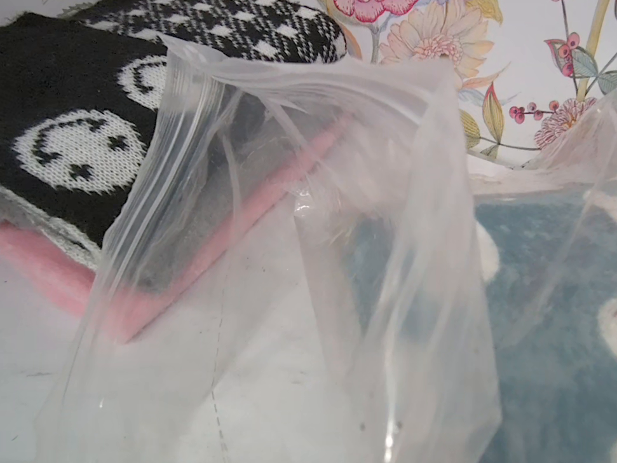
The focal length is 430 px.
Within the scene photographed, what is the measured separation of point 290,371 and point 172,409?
0.071 meters

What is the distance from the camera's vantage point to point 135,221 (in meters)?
0.269

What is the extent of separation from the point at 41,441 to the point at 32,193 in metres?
0.126

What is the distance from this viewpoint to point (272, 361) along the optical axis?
0.917ft

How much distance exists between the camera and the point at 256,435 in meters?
0.244

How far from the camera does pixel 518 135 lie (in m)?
0.493

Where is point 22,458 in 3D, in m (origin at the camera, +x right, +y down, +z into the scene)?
(-0.152, 0.116, 0.246)

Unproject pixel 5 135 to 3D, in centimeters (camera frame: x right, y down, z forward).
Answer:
(-16.7, -4.8, 27.1)

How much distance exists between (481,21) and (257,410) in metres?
0.440

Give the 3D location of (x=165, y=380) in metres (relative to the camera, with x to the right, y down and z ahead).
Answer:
(-0.087, 0.087, 0.274)

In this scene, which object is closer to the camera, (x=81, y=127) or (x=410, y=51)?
(x=81, y=127)

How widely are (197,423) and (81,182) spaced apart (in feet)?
0.461

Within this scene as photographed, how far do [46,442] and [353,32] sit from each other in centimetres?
50.7

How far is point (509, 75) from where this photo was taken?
0.471 meters

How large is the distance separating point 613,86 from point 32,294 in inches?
21.74

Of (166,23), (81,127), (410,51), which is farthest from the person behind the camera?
(410,51)

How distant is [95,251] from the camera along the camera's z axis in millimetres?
251

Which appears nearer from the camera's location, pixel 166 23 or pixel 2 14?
pixel 166 23

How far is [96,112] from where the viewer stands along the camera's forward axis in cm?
28.9

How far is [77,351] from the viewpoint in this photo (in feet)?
0.964

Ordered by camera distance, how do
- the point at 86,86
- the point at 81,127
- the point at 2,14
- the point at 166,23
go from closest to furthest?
the point at 81,127
the point at 86,86
the point at 166,23
the point at 2,14

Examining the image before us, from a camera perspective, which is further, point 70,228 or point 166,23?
point 166,23

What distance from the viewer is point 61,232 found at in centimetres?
25.5
